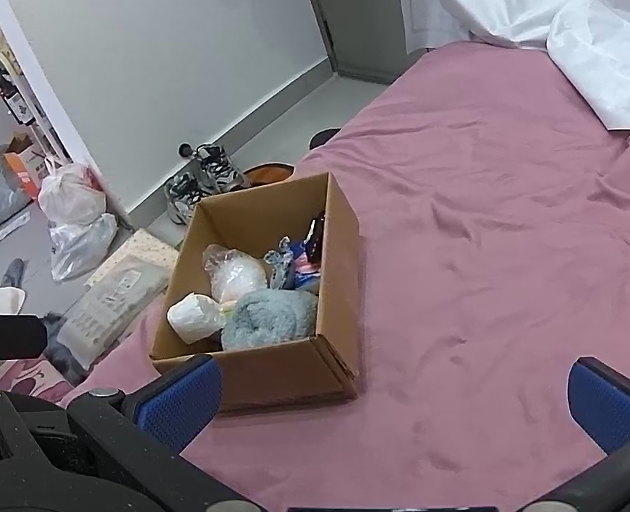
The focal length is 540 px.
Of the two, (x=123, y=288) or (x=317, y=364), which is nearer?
(x=317, y=364)

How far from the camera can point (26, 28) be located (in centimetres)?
113.9

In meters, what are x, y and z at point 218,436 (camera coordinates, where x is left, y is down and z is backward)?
(0.090, 0.162, -0.465)

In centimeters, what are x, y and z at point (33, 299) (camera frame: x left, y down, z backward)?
(87.0, 13.8, -150.2)

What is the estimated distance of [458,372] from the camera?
16.56 inches

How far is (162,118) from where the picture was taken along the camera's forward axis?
1.513 m

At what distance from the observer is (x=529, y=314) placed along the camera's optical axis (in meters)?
0.430

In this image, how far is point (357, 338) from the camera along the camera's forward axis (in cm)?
45.8

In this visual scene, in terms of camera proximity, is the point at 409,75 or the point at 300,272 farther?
the point at 409,75

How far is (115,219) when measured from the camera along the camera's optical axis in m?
1.517

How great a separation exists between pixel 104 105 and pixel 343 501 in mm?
1302

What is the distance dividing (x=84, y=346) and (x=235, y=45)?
3.265ft

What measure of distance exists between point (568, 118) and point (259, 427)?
0.495m

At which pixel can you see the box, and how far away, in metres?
[270, 375], 0.420 metres

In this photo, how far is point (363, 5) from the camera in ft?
5.186

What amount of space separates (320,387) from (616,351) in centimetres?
23.7

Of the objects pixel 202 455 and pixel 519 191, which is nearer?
pixel 202 455

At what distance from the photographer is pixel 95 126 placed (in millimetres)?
1380
